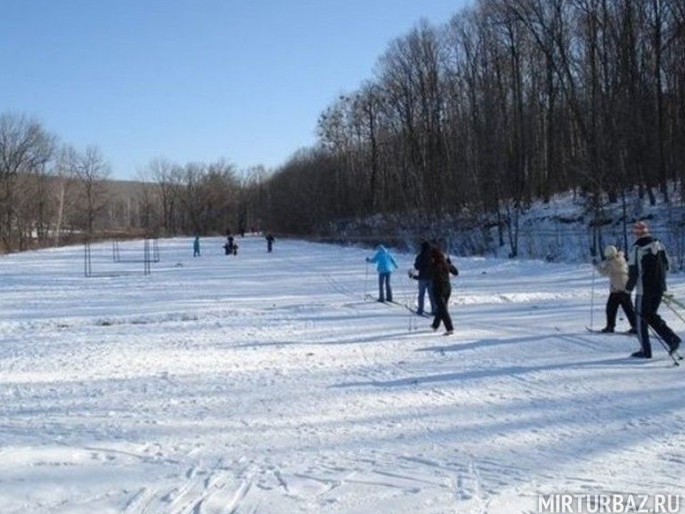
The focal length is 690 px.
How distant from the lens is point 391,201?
71765 millimetres

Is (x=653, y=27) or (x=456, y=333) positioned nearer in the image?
(x=456, y=333)

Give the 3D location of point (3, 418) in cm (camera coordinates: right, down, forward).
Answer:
(-371, 176, 749)

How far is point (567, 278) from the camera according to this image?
2580 centimetres

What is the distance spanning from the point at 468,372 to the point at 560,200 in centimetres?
3732

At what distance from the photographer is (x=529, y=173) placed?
1889 inches

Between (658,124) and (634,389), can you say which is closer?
(634,389)

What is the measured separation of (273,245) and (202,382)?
219ft

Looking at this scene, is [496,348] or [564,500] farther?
[496,348]

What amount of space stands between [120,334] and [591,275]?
17876mm

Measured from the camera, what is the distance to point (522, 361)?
401 inches

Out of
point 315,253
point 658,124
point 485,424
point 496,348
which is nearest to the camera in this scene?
point 485,424

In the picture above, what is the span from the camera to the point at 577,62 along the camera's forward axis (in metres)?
45.0

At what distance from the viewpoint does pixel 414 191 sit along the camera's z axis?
58484 mm

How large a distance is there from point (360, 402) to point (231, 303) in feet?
44.5

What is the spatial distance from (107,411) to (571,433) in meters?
4.95

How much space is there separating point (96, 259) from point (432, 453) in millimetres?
52005

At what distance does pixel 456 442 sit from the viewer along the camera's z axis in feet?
20.7

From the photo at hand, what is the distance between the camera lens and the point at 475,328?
14.1 metres

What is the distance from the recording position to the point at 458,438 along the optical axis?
6.45m

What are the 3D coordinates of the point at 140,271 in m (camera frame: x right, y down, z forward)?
(-11.36, 0.80, 38.68)

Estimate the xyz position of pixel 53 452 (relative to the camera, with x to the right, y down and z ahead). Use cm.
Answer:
(-262, 177, 622)

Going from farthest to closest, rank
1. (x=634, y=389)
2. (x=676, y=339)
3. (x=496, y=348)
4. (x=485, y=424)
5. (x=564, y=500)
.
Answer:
1. (x=496, y=348)
2. (x=676, y=339)
3. (x=634, y=389)
4. (x=485, y=424)
5. (x=564, y=500)
